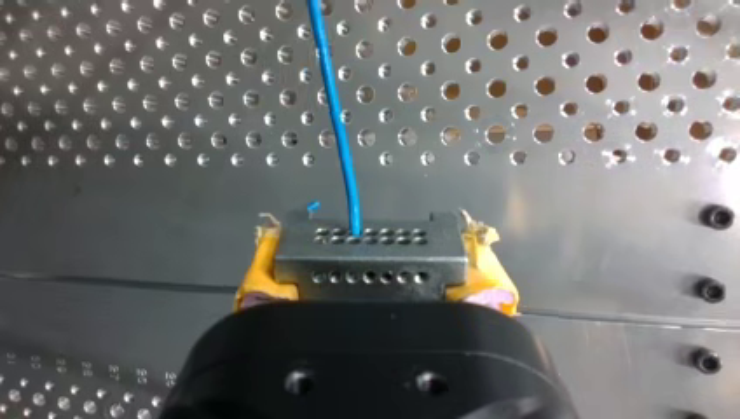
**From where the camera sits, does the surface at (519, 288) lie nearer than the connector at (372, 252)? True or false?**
false

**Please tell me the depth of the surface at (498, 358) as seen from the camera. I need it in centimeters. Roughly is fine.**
Estimated at 8 centimeters.

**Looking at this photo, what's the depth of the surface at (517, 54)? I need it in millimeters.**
About 241 millimeters.

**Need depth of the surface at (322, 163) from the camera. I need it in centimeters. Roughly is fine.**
Maybe 27 centimeters.

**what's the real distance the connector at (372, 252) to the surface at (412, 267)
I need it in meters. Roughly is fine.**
About 0.01 meters.

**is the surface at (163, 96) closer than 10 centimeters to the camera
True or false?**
false

